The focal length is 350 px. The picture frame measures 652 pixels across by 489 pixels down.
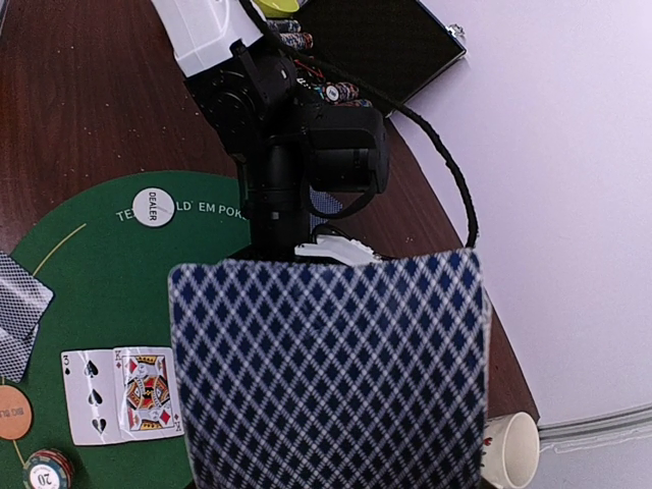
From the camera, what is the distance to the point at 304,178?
0.291 metres

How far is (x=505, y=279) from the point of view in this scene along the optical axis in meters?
0.596

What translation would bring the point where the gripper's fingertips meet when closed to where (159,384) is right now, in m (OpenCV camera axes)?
(-0.157, 0.075, 0.177)

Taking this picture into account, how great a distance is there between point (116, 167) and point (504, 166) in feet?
1.962

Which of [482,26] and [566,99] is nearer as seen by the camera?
[566,99]

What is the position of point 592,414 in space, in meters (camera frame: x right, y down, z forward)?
(0.521, 0.342, 0.489)

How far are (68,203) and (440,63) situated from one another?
1.965 feet

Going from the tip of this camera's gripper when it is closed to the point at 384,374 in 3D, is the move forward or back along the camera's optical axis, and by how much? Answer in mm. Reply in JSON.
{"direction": "back", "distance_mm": 38}

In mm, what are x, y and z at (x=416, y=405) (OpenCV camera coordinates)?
(14, 27, 51)

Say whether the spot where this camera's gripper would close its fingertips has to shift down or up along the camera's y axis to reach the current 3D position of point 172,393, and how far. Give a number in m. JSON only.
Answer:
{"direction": "down", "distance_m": 0.085}

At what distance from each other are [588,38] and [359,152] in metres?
0.486

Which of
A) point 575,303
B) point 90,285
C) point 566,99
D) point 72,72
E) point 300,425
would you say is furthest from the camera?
point 575,303

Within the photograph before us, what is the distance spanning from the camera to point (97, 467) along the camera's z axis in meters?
0.208

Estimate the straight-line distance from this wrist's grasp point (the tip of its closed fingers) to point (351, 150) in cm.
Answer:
20.5

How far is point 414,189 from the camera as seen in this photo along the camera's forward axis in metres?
0.625

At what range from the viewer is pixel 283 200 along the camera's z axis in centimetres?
28.7

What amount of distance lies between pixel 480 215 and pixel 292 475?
63.8cm

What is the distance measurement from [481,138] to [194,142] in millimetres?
484

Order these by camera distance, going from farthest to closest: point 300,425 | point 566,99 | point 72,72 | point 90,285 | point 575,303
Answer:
point 575,303 > point 566,99 > point 72,72 > point 90,285 > point 300,425

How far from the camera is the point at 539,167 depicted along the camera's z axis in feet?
1.663

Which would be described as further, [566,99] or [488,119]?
[488,119]

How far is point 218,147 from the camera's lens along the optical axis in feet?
1.394

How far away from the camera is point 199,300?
0.163 feet

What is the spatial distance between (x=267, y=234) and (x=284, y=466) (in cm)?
25.7

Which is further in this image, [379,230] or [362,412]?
[379,230]

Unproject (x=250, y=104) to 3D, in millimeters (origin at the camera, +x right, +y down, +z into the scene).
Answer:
(-57, -98, 229)

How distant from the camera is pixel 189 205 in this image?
1.209 feet
